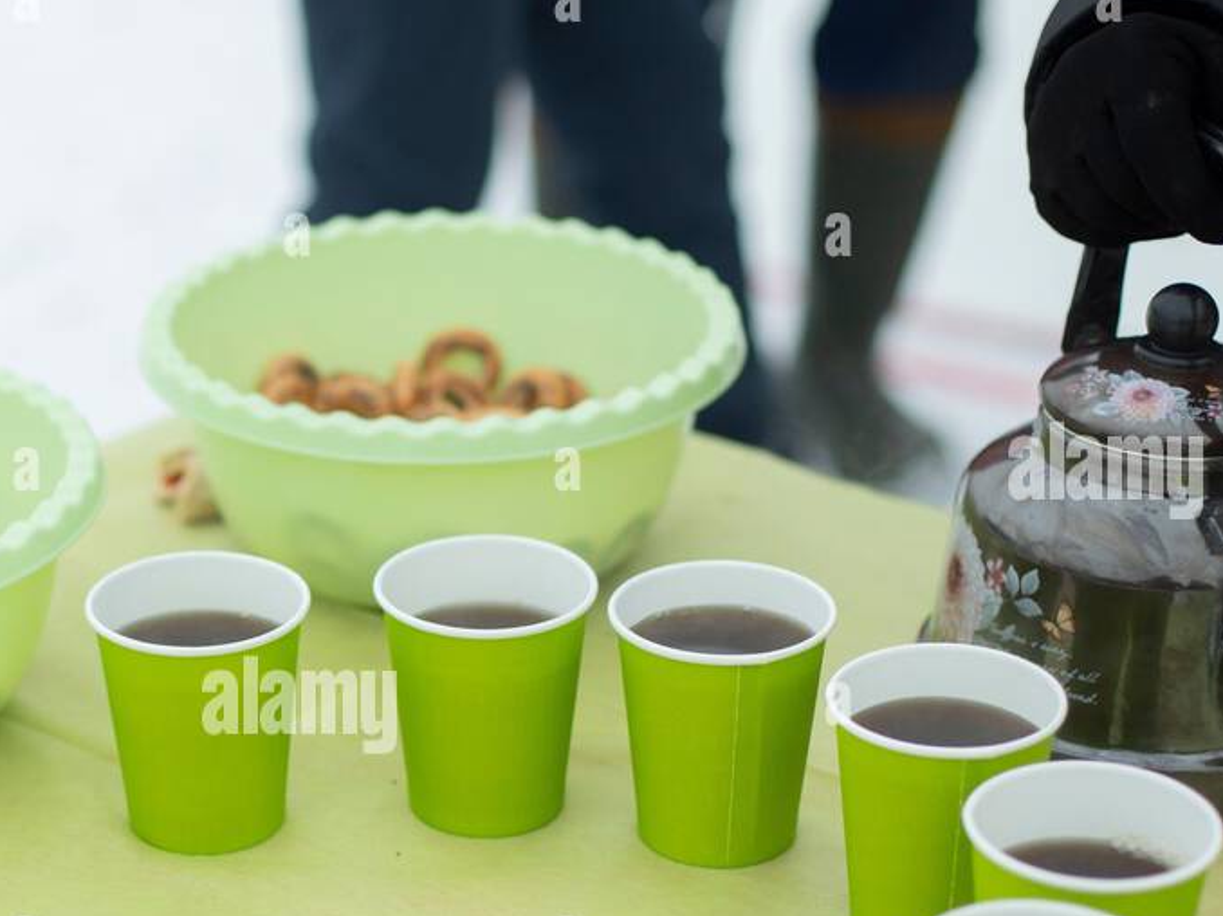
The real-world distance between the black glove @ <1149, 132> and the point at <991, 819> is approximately 0.29 metres.
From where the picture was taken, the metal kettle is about 1.26 metres away.
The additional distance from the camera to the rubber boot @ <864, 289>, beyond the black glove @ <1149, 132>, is 1.31 metres.
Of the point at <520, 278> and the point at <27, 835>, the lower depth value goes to the point at <27, 835>.
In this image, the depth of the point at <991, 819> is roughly 1.18 metres.
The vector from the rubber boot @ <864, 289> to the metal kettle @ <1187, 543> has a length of 1.39 metres.
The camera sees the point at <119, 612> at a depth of 1.35 metres.
